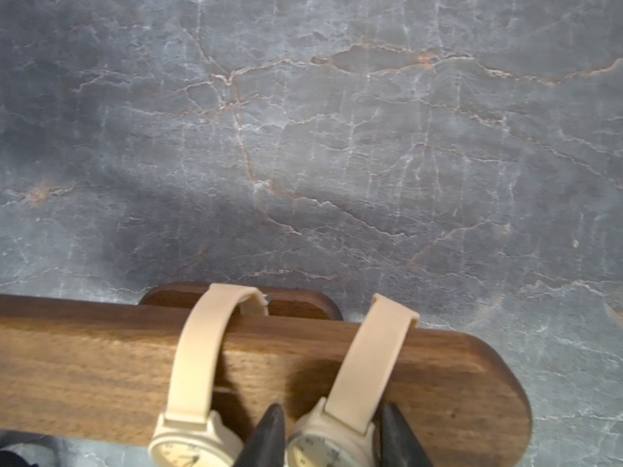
- Would a straight approach by the gripper come within 0.05 meters of the beige strap near (369, 362)? Return a boolean.
- true
- To get the watch near (331, 458) onto the beige strap near (369, 362), is the required image direction down or up?
- up
